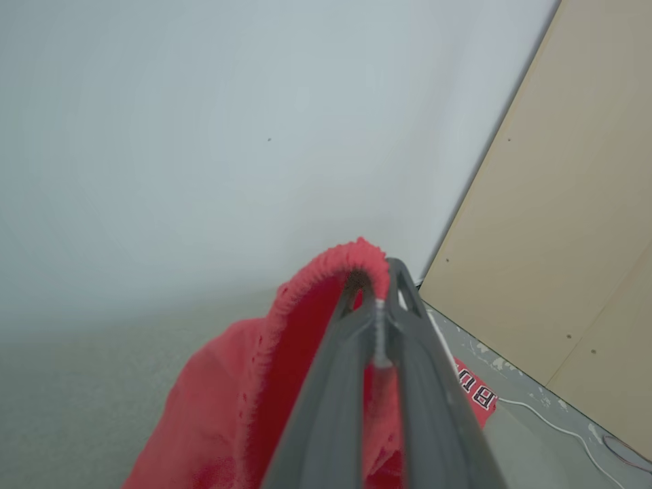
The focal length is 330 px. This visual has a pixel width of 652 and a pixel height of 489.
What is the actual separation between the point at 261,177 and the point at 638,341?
97.8cm

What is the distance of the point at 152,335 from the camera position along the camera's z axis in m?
0.399

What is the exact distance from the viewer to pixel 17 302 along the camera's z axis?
449 mm

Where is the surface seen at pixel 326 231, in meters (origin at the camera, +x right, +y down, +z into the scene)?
(0.002, -0.031, 0.800)

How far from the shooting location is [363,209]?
84.9cm

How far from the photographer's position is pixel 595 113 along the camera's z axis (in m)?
0.745

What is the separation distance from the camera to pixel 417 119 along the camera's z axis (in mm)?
816

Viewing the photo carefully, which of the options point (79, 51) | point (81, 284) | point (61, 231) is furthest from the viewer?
point (81, 284)

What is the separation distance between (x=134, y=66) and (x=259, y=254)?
0.376 metres

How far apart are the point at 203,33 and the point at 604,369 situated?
3.703 ft

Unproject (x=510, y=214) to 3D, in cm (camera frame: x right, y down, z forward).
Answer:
(54.7, -9.2, 91.7)

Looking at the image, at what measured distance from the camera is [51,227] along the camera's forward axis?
1.438 ft

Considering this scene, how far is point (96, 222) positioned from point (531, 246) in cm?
99.0

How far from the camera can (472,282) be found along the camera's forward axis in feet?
3.437

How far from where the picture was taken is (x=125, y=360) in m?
0.352

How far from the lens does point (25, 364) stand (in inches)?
12.33

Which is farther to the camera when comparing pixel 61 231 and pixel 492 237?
pixel 492 237

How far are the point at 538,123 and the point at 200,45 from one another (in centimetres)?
85.1

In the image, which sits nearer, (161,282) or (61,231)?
(61,231)

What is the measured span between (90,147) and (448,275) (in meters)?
1.031

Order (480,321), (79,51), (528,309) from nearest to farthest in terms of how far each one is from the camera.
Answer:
(79,51) → (528,309) → (480,321)

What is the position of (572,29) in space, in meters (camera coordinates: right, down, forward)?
(0.636, -0.563, 0.773)

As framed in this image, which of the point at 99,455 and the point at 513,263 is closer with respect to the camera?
the point at 99,455
